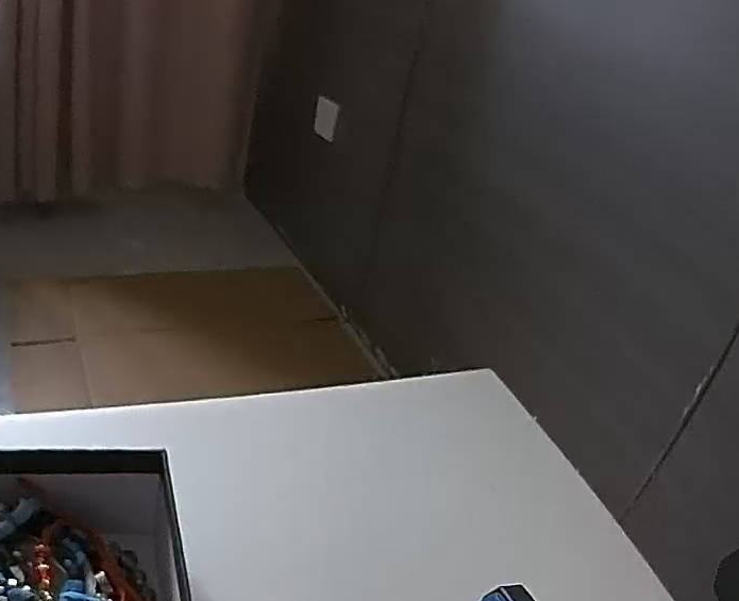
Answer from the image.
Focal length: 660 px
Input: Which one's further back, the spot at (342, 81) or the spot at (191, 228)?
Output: The spot at (191, 228), it's more distant.
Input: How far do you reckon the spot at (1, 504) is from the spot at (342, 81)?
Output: Just about 1.25m.
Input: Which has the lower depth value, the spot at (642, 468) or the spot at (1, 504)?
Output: The spot at (1, 504) is nearer.
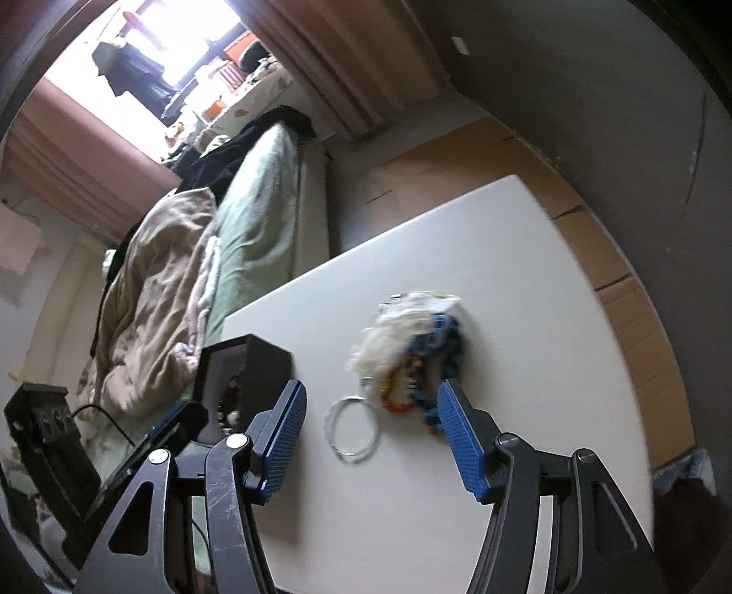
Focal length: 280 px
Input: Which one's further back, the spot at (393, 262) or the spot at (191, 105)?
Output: The spot at (191, 105), it's more distant.
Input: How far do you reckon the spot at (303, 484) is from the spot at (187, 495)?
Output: Just about 0.18m.
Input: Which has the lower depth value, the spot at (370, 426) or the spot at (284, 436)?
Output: The spot at (284, 436) is nearer.
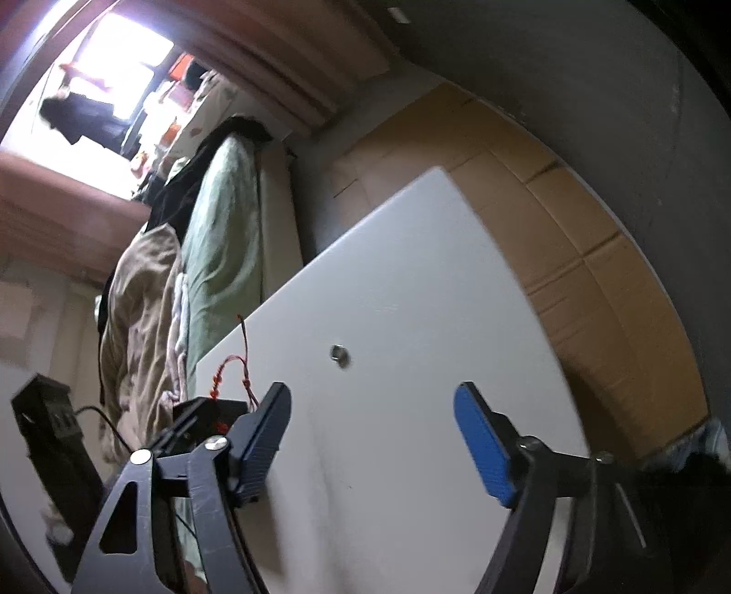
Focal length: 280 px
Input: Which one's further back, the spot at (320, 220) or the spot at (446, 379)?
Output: The spot at (320, 220), it's more distant.
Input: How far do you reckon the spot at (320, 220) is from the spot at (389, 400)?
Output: Just about 0.98m.
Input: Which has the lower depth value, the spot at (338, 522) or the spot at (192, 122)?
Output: The spot at (338, 522) is nearer.
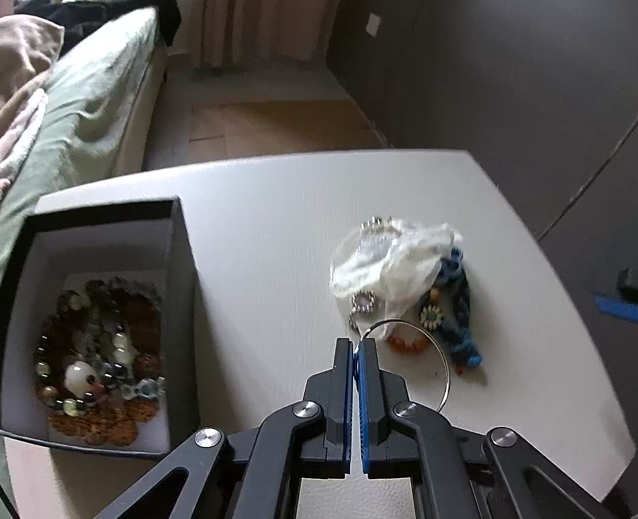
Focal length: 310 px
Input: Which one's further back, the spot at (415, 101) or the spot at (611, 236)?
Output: The spot at (415, 101), it's more distant.
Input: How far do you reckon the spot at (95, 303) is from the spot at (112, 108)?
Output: Just about 0.51m.
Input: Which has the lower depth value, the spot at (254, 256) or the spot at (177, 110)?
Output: The spot at (254, 256) is nearer.
